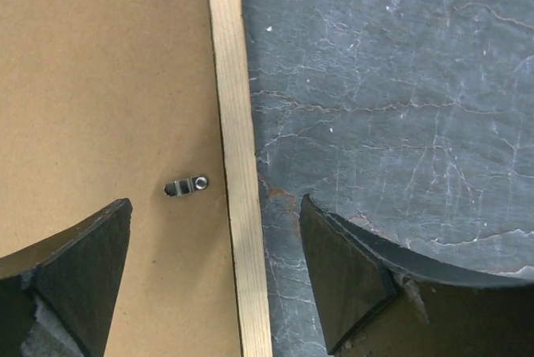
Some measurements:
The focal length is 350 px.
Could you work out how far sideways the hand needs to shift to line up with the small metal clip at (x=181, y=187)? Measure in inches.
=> Something like 0.7 in to the left.
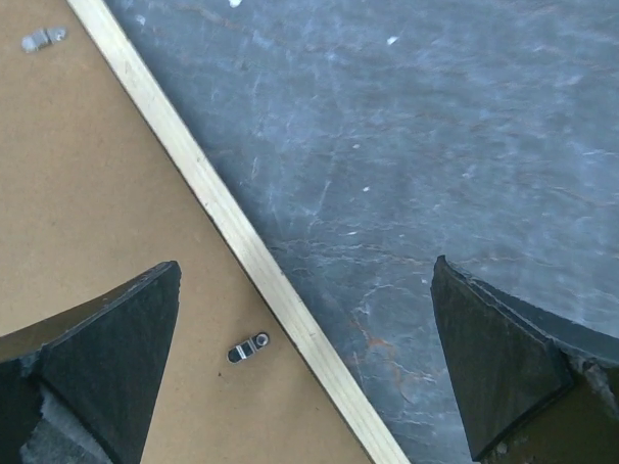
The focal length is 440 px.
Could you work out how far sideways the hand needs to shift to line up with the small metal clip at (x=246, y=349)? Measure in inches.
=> Something like 1.2 in to the left.
